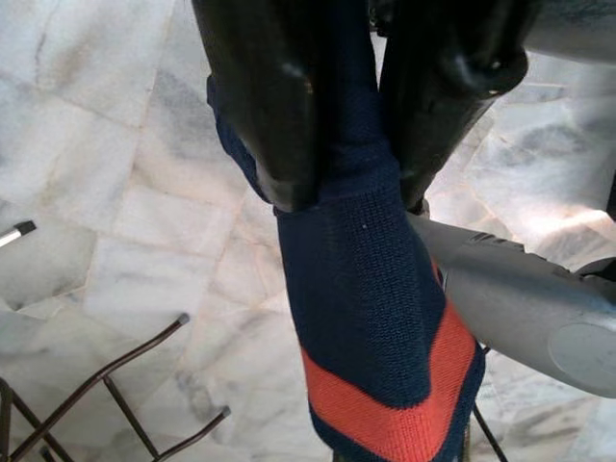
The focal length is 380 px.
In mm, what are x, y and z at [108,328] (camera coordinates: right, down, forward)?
(-508, 230, 973)

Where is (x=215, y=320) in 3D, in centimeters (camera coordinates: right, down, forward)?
(-24.8, 22.2, 103.2)

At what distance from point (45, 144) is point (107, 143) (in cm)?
11.5

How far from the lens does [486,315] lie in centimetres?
29.6

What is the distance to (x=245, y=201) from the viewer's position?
0.892 metres

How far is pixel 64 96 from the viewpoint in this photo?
712 mm

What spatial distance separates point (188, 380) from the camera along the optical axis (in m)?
1.129

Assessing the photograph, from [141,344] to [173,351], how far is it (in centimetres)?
9.1

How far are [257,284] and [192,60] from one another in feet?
1.795

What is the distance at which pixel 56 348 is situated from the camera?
0.980 metres

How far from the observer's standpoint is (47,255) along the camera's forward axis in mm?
855

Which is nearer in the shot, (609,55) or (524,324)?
(609,55)

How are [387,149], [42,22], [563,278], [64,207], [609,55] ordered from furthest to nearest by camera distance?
[64,207] > [42,22] > [563,278] > [609,55] > [387,149]

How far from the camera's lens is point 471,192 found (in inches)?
35.35

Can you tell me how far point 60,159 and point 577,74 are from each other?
1.098 meters

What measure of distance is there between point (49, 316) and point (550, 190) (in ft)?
4.133

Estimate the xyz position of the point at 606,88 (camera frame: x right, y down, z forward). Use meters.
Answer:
(0.658, -0.331, 0.828)

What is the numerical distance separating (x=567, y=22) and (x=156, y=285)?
92.2 centimetres

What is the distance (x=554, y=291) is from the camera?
0.269 meters

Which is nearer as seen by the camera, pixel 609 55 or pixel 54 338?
pixel 609 55

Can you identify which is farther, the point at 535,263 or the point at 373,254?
the point at 535,263

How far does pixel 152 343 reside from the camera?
940 millimetres

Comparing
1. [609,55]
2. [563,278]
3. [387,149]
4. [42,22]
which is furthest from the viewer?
[42,22]
